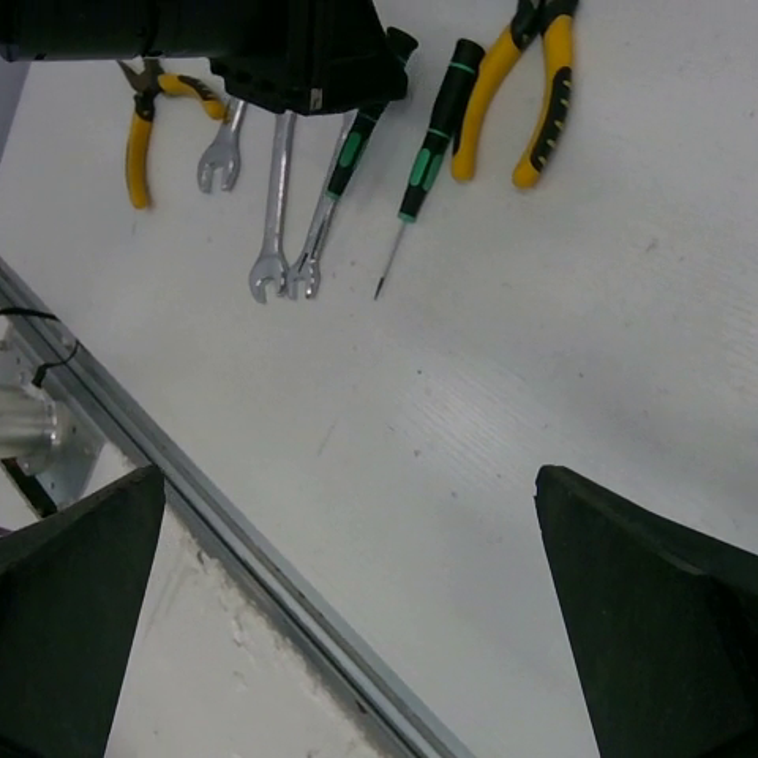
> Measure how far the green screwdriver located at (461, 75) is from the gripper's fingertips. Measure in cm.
26.6
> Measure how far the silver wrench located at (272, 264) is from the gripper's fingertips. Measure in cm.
29.2
